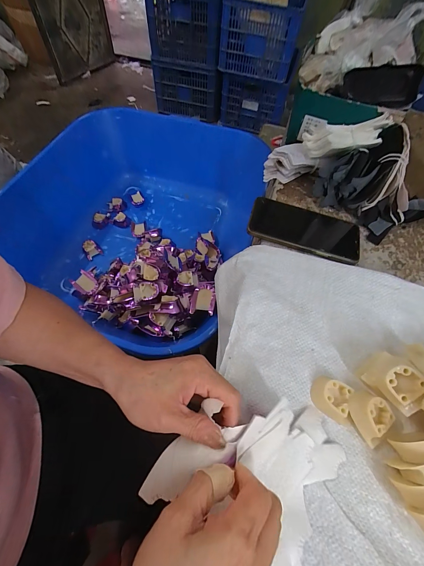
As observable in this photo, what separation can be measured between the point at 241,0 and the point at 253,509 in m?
2.205

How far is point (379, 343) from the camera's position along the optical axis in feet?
1.028

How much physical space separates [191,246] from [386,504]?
0.581 meters

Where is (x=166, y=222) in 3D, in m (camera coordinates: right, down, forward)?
(-0.127, -0.167, 0.730)

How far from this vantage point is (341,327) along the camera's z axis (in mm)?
319

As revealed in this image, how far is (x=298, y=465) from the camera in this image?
0.243 meters

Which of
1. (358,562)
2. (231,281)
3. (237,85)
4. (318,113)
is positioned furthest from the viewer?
(237,85)

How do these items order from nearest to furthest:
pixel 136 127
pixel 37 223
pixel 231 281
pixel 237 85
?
1. pixel 231 281
2. pixel 37 223
3. pixel 136 127
4. pixel 237 85

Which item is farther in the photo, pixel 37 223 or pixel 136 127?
pixel 136 127

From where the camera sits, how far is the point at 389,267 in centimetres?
38.4

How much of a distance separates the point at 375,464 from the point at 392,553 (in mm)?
61

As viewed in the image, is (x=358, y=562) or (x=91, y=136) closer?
(x=358, y=562)

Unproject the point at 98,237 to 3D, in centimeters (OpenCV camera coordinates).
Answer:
(-29.7, -11.9, 69.2)

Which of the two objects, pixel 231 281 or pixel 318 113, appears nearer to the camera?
pixel 231 281

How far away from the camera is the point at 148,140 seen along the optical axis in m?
0.733

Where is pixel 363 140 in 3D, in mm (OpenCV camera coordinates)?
(243, -228, 420)

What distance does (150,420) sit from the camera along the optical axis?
20.7 centimetres

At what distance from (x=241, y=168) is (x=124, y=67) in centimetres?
210.2

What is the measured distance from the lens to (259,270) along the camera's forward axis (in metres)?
0.350

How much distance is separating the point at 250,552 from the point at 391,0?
95.0 centimetres

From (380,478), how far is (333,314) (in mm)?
164

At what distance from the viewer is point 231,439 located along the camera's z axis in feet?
0.686

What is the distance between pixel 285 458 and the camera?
243 mm
